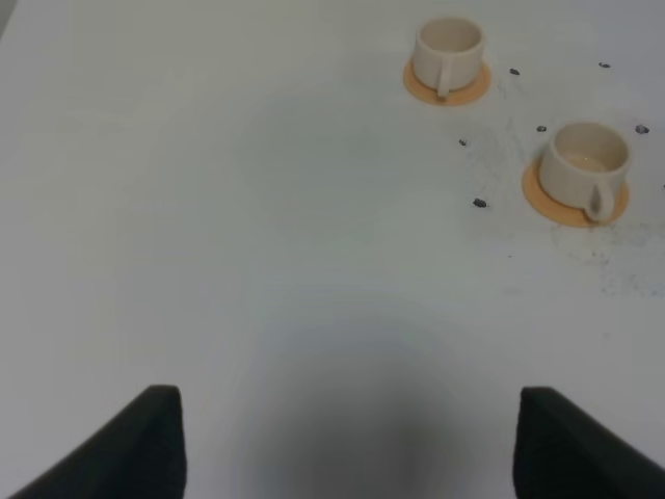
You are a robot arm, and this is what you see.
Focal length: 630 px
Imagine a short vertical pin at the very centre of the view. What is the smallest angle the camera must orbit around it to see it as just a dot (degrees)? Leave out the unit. 36
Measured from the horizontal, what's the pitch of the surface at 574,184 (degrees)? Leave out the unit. 87
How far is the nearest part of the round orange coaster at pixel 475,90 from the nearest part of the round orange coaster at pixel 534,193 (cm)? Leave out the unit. 8.2
